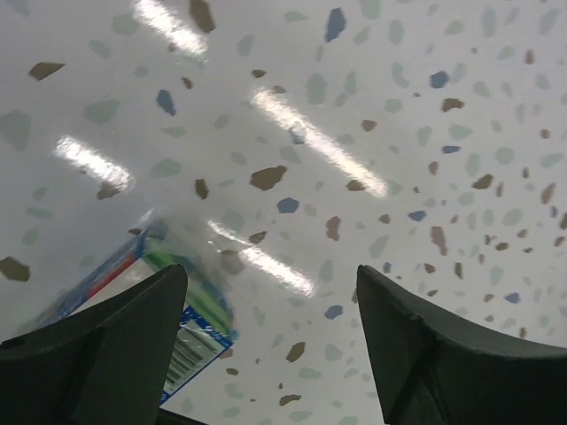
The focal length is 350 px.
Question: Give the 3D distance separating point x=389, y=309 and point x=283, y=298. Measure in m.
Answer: approx 0.172 meters

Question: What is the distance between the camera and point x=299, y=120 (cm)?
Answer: The camera is 23.5 centimeters from point x=299, y=120.

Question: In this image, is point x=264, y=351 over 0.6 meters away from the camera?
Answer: No

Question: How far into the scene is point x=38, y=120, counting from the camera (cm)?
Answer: Close to 19.7 centimeters.

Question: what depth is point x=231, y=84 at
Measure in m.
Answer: 0.218 meters, roughly.

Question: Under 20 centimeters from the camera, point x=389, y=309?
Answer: Yes

